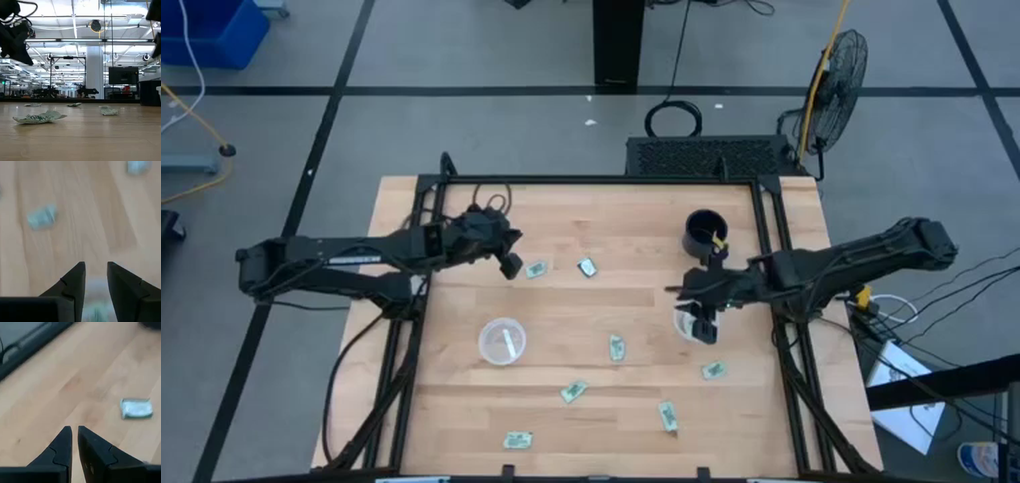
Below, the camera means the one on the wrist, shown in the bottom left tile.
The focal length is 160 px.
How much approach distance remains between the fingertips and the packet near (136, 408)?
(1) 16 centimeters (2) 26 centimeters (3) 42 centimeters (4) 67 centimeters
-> (1) 16 centimeters
